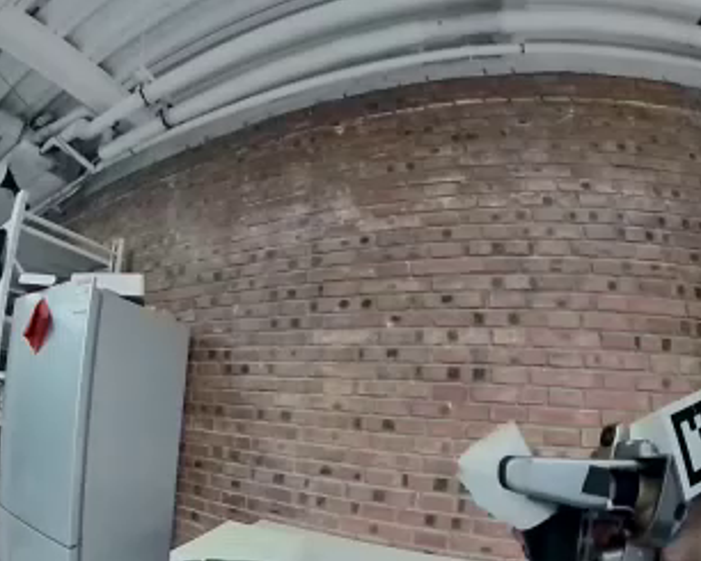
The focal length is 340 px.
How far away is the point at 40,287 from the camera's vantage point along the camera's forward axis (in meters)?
0.90

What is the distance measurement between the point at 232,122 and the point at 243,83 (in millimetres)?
315

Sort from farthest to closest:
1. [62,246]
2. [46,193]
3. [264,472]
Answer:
[46,193] > [62,246] > [264,472]

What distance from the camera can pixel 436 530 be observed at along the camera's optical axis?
3.272 ft

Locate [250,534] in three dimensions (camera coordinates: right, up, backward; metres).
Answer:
(-0.233, -0.709, -0.774)

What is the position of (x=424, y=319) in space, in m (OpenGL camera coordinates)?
(0.259, -0.128, -1.277)

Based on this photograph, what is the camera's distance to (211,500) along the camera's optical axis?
111.8 centimetres

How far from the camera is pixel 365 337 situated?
128.4 cm

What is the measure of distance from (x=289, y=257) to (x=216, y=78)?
3.542ft

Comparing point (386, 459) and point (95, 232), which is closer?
point (386, 459)

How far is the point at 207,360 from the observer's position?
1.36 metres

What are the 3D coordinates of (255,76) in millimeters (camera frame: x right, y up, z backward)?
(-349, 933, -1529)

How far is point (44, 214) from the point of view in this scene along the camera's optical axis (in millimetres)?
2016

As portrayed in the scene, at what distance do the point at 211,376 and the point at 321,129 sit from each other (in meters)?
1.24

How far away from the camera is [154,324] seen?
112.3cm

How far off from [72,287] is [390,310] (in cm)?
108.9

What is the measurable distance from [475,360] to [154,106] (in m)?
1.83

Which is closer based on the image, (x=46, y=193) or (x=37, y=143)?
(x=37, y=143)

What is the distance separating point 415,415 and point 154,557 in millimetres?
1150

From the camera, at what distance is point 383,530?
3.329ft

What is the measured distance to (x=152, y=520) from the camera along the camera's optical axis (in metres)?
0.92

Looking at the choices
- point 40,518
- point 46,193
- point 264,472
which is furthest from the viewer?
point 46,193

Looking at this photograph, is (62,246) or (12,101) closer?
(62,246)
